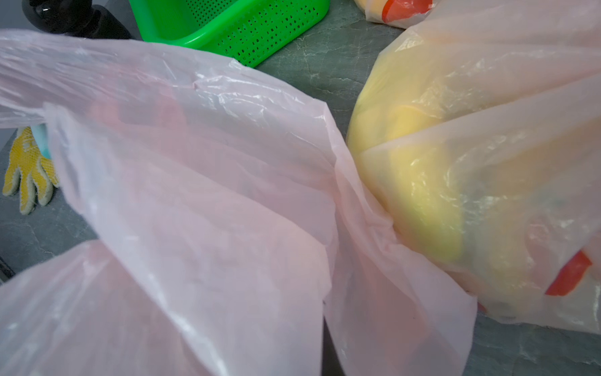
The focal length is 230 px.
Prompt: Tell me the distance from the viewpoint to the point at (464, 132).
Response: 0.109 m

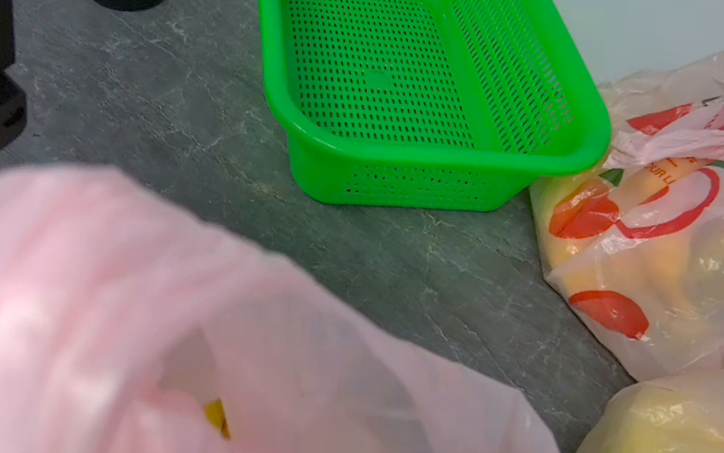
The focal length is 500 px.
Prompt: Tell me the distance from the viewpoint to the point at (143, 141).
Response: 0.416 m

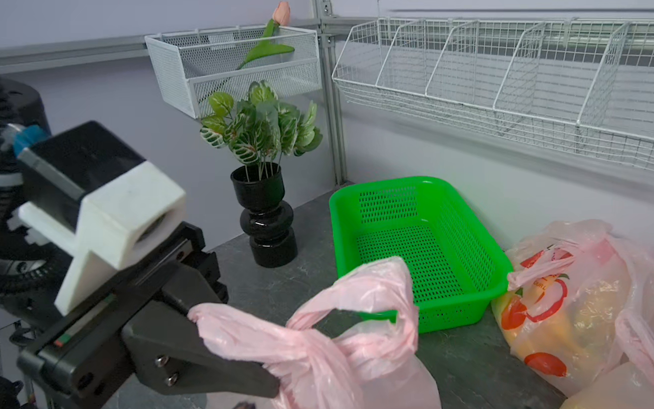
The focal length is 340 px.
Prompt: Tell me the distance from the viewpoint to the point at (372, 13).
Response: 0.744 m

